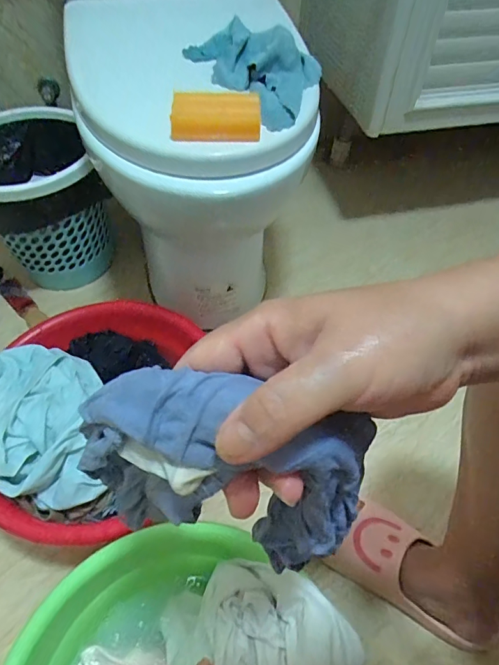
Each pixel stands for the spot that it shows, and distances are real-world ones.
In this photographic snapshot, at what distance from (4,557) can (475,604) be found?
0.62 m

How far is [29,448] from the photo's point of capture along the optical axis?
538 millimetres

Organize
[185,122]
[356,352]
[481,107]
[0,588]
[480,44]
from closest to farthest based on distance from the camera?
[356,352] < [185,122] < [0,588] < [480,44] < [481,107]

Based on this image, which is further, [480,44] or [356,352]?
[480,44]

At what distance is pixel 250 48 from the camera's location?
0.59m

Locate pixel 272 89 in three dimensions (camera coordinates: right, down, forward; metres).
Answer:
(0.029, -0.309, 0.547)

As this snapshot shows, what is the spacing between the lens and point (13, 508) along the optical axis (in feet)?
1.74

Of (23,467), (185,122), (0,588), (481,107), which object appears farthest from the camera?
(481,107)

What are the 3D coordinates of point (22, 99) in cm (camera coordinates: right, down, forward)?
(-50.6, -51.8, 95.1)

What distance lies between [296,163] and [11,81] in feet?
2.55

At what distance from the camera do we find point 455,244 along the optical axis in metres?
1.22

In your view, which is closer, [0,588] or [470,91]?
[0,588]

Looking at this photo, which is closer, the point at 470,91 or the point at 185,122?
the point at 185,122

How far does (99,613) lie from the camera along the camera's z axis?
54.8 centimetres

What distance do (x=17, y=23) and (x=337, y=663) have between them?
1.20m

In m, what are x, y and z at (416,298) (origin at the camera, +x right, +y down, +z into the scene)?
(0.071, -0.015, 0.185)

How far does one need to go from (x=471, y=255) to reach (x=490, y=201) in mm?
202

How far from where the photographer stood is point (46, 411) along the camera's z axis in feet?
1.79

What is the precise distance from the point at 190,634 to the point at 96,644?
0.385 feet

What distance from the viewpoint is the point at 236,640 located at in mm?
450

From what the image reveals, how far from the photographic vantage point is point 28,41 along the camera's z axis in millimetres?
903

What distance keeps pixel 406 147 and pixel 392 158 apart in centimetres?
5.5

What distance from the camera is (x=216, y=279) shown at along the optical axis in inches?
30.40
